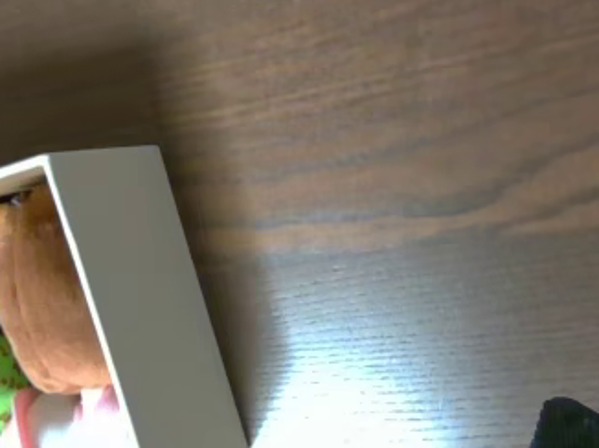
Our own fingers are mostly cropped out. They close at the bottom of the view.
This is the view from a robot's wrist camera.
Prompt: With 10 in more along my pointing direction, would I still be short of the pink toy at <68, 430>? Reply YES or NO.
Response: NO.

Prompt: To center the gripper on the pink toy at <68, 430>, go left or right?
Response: Left.

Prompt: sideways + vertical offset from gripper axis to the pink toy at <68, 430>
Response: Left 4.0 in and down 6.8 in.

